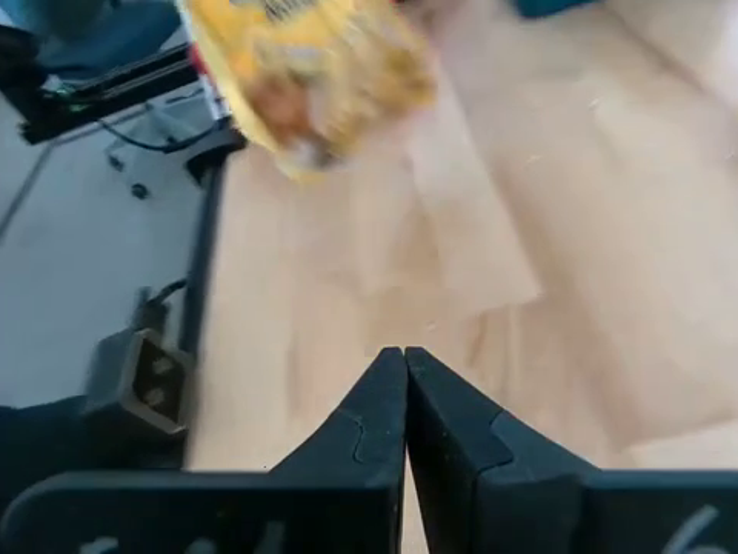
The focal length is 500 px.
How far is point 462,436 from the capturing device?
0.223 feet

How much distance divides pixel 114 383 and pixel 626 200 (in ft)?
0.904

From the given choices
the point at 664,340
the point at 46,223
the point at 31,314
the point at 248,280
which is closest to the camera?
the point at 664,340

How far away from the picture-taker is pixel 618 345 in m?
0.222

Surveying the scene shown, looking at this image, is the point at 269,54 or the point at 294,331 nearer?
the point at 269,54

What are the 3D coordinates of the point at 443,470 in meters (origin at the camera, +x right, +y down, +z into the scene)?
(0.011, 0.029, 0.076)

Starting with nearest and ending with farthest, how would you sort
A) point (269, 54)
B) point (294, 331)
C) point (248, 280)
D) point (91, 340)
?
1. point (269, 54)
2. point (294, 331)
3. point (248, 280)
4. point (91, 340)

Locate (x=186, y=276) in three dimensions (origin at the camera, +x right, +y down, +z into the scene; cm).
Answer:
(-12.7, 0.0, 34.6)

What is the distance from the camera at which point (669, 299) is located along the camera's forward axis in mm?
229

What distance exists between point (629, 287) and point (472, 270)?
0.077 metres

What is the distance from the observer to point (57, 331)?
1.670 meters

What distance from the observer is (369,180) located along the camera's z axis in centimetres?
35.2

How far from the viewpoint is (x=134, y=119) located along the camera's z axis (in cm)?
237.9

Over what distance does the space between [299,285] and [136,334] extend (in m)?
0.098

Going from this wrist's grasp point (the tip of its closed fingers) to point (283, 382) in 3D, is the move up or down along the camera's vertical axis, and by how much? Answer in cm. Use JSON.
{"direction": "down", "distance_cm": 3.6}

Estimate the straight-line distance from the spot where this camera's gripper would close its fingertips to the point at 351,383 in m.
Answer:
0.147

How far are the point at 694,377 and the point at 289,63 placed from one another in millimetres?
228

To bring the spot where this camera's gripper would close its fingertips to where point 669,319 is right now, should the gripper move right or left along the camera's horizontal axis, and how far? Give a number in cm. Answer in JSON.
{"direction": "right", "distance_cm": 12.5}

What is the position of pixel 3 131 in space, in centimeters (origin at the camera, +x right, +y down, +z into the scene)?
(-237.0, -94.3, 318.6)

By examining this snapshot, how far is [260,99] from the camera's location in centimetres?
24.2

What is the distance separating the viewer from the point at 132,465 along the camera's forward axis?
256 mm

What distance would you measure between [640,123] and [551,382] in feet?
0.607

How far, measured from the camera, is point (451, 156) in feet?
1.122

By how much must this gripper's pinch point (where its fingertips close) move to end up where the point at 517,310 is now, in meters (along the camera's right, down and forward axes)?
(0.065, -0.003, 0.141)

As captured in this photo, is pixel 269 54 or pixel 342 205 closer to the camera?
pixel 269 54

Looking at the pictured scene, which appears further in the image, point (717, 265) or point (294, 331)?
point (294, 331)
